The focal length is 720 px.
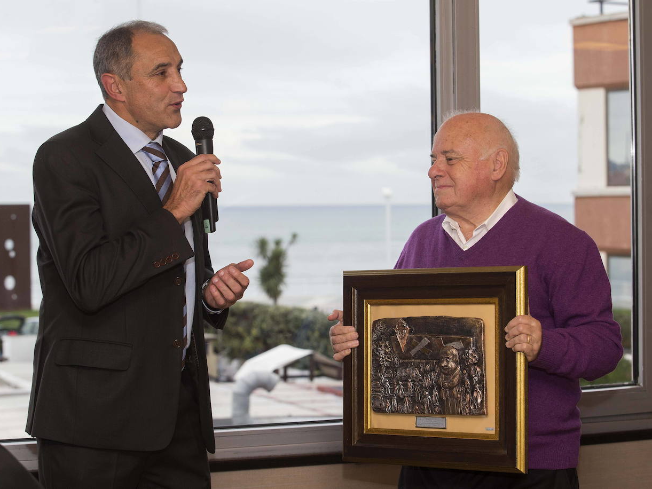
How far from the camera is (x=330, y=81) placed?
5.87 meters

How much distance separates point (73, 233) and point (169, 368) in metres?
0.42

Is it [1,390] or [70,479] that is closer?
[70,479]

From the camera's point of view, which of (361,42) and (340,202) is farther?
(340,202)

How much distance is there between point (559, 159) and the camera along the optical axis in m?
3.45

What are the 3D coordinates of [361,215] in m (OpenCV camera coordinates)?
(0.52, -0.43, 10.67)

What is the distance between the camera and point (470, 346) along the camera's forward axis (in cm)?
184

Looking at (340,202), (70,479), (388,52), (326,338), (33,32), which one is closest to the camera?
(70,479)

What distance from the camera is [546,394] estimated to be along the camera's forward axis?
1.94 m

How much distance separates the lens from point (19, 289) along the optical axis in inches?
117

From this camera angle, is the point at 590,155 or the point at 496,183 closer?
the point at 496,183

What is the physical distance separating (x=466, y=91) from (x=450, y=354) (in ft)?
4.33

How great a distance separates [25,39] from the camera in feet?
9.73

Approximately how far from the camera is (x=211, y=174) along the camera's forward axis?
1.79 metres

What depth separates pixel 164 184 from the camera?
1.97 meters

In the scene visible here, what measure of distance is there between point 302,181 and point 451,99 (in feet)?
16.6

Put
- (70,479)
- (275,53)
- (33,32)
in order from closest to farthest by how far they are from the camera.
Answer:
(70,479), (33,32), (275,53)

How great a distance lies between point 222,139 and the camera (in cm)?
410

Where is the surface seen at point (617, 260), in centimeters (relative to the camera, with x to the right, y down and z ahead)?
(134, 7, 330)

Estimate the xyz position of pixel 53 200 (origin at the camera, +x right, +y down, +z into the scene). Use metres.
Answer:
(-0.66, -0.11, 1.75)

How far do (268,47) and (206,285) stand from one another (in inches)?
120

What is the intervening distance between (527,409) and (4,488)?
3.83 ft

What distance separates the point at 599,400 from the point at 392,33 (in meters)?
1.96
